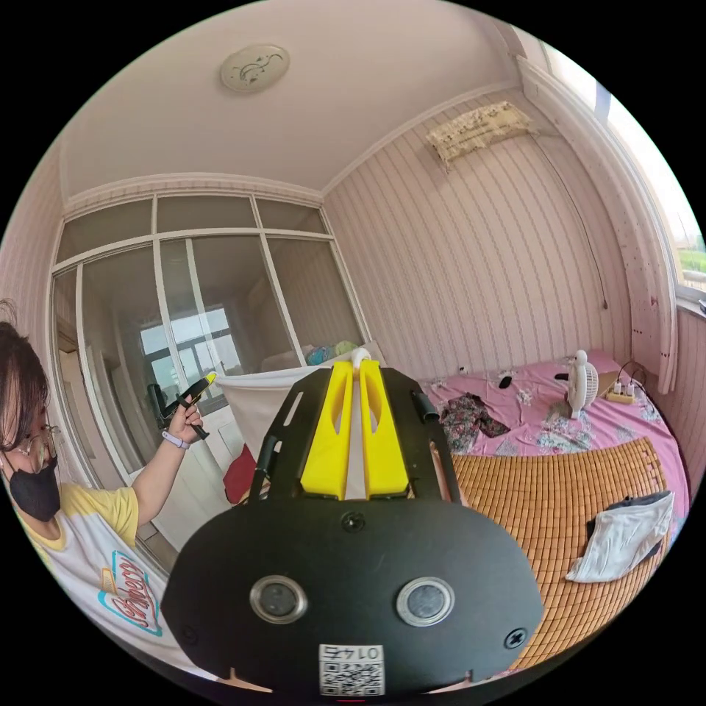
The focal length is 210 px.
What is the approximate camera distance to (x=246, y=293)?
1559 mm

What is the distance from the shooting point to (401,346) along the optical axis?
7.476 ft

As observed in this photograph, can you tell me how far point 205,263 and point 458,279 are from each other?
2.192 m

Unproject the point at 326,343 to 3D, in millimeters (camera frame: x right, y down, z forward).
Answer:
(-257, -179, 2140)

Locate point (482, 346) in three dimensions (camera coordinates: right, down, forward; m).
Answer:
(1.238, -0.128, 1.736)

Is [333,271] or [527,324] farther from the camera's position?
[333,271]

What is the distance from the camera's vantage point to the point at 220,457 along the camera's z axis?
1157 millimetres

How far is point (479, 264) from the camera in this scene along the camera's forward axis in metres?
1.544

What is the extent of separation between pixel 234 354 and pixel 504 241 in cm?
245.9

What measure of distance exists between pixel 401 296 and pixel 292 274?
1.156 meters

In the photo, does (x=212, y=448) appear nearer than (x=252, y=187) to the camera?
Yes

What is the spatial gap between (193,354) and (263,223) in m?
1.367

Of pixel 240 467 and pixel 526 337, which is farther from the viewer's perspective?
pixel 526 337

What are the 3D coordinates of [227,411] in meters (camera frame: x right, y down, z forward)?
(-0.864, 0.356, 1.270)

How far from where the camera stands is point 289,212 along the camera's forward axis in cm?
186.5

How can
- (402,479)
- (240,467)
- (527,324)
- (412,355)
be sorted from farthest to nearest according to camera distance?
(412,355) > (527,324) > (240,467) > (402,479)

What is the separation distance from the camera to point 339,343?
88.25 inches

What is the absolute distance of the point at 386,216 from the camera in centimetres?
190.5

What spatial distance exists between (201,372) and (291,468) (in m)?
1.585

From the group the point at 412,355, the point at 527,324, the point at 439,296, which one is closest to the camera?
the point at 527,324

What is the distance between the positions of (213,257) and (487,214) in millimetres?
2378

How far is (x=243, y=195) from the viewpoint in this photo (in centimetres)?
145.1

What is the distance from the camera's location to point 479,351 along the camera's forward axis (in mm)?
1767
